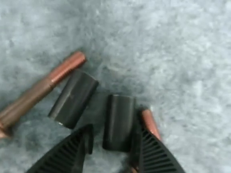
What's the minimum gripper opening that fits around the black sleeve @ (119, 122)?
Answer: 1.7 cm
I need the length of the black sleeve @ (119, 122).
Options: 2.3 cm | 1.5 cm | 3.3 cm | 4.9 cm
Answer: 3.3 cm
